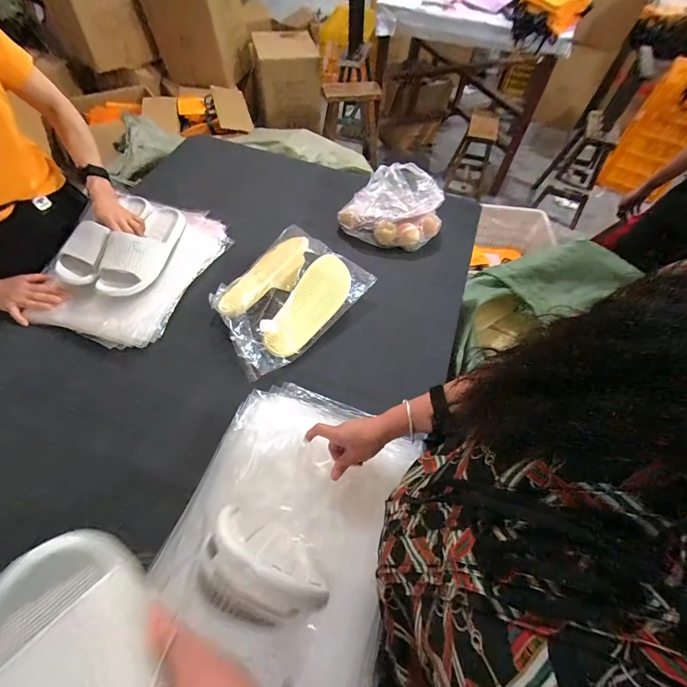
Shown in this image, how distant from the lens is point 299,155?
57.26 inches

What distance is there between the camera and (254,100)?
236.2cm

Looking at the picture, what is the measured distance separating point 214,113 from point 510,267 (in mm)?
2028

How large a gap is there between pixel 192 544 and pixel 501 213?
1770mm

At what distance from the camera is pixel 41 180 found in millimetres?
759

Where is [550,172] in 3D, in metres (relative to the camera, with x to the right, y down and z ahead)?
(1.294, -1.071, 2.117)

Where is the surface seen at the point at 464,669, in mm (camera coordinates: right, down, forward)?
(75, 201, 209)

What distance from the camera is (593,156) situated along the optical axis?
6.881 ft

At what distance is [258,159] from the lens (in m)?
1.193

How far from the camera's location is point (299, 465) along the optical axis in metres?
0.572

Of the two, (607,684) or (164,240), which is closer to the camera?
(607,684)

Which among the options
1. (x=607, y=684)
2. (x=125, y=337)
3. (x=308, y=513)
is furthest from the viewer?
(x=125, y=337)

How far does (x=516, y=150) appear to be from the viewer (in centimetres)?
236.7

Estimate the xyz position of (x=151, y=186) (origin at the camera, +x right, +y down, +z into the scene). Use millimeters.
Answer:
(-731, -599, 1290)

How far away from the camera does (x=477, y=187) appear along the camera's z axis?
2.342 meters

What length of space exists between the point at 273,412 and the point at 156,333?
330 mm

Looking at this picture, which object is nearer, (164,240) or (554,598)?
(554,598)

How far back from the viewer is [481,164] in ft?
7.324

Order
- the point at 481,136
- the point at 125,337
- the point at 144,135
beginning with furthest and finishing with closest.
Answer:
the point at 481,136 > the point at 144,135 > the point at 125,337

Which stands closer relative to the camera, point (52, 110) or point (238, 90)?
point (52, 110)

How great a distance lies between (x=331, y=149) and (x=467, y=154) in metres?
1.107

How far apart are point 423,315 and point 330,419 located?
0.477 meters

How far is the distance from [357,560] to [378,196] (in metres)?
0.788
